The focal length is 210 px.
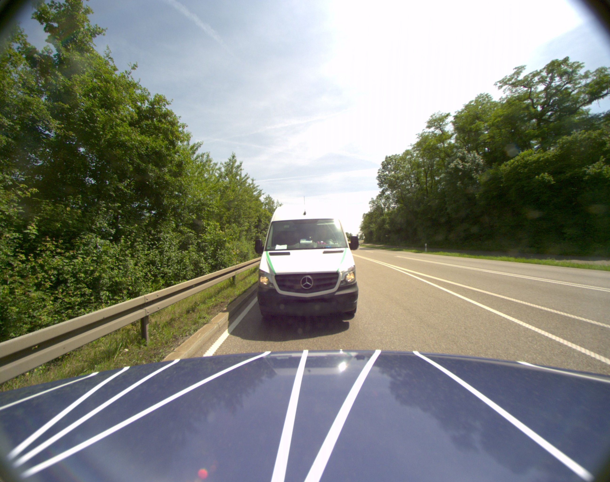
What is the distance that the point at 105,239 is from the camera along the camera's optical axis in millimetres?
5402

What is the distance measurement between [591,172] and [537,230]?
5.24m

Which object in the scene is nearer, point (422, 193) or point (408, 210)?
point (408, 210)

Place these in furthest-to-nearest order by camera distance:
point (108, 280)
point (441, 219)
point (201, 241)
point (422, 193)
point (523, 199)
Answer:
point (422, 193) → point (441, 219) → point (523, 199) → point (201, 241) → point (108, 280)

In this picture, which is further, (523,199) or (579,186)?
(523,199)

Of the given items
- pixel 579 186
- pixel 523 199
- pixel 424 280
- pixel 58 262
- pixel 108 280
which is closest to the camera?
pixel 58 262

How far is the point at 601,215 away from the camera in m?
15.2

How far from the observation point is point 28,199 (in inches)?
167

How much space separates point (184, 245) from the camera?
904cm

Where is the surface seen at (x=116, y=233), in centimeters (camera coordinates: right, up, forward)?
(-503, 27, 567)

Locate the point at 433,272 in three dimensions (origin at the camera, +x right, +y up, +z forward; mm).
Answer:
(6605, -1526, 11110)

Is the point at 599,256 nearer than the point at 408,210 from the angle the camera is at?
Yes

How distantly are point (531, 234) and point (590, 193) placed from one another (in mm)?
4542

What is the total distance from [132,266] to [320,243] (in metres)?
5.26

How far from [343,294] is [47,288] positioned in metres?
5.41

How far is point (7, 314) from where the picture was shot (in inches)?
122

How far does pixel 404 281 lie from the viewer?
354 inches

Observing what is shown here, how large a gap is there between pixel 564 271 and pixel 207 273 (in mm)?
16380

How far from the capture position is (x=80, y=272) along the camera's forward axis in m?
4.52

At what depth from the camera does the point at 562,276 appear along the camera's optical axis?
353 inches

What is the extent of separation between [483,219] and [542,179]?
1213 cm

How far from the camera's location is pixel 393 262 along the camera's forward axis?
56.4ft

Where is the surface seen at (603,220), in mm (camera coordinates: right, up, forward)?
(20276, 1542, 14623)
